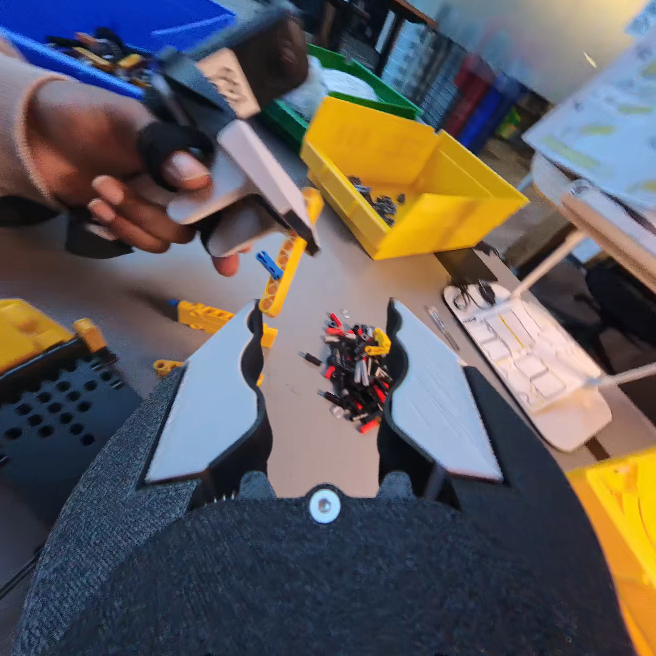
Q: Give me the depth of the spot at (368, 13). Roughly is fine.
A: 135 in
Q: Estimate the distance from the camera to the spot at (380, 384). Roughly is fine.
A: 9 in
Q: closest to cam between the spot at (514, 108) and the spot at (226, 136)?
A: the spot at (226, 136)
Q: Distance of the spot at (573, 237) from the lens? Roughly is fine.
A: 12 in
